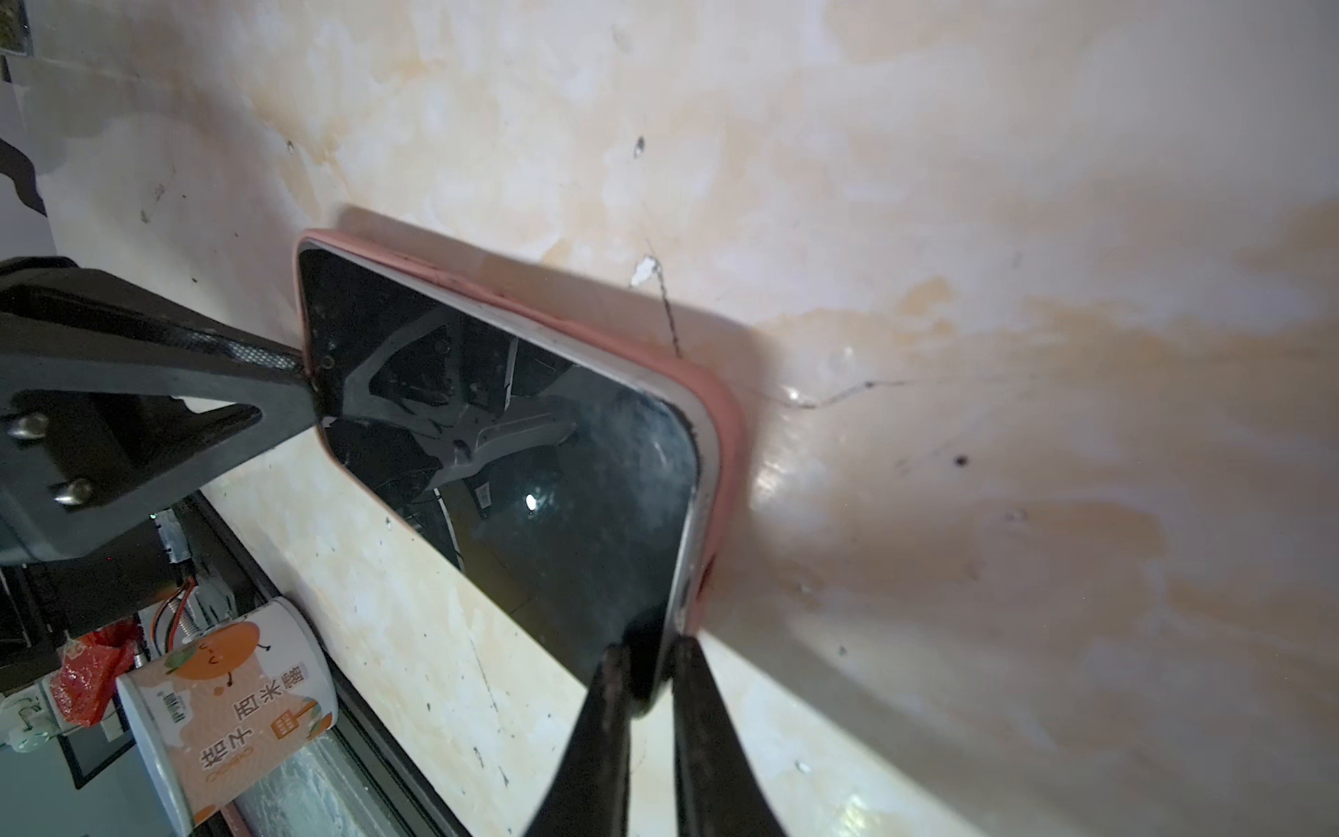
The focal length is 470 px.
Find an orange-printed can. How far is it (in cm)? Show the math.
Location: (230, 702)
Endpoints: (197, 640), (265, 773)
Size in the image = √((265 − 197)² + (773 − 640)²) = 149 px
True size ≈ 6.8 cm
Depth = focal length × true size ÷ size in the image = 470 × 6.8 ÷ 149 = 21.4 cm
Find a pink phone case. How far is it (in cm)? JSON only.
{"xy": [732, 423], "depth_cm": 8.6}
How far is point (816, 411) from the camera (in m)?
0.080
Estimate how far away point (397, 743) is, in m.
0.223
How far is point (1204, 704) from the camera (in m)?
0.061
